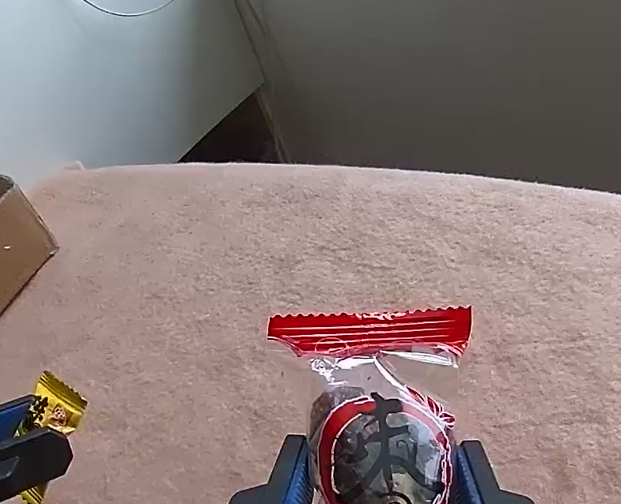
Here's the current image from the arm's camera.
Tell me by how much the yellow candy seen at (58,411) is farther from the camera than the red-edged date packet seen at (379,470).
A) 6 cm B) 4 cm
A
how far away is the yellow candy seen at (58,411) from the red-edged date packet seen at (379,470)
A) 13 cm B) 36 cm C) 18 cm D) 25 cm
A
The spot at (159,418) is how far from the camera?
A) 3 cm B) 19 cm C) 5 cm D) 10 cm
B
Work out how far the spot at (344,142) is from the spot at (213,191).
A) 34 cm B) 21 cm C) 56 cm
C
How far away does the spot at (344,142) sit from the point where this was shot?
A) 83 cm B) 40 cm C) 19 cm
A
